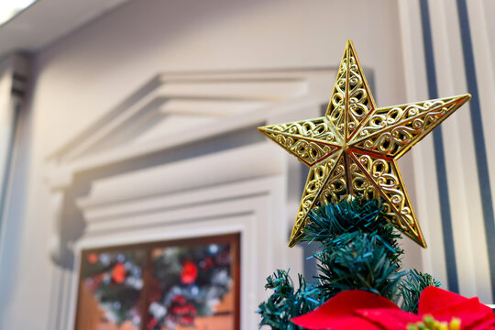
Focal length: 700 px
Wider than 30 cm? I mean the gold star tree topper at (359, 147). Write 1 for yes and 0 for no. 0
